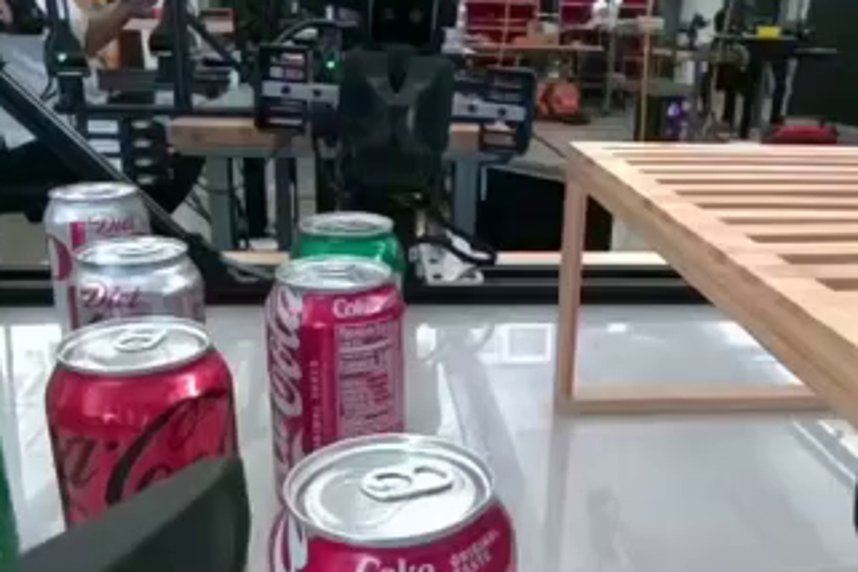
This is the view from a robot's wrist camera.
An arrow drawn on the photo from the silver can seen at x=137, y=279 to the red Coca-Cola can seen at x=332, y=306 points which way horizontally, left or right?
right
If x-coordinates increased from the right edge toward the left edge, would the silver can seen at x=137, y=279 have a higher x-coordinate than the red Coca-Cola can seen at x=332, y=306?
yes
